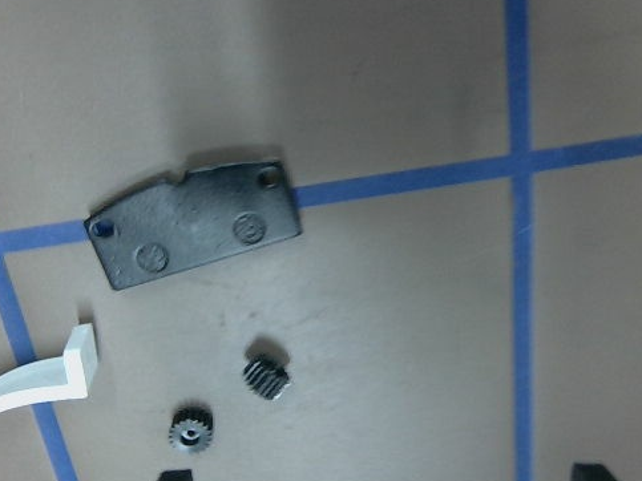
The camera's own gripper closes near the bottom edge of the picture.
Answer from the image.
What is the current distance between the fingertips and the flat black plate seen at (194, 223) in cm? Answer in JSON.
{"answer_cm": 15.2}
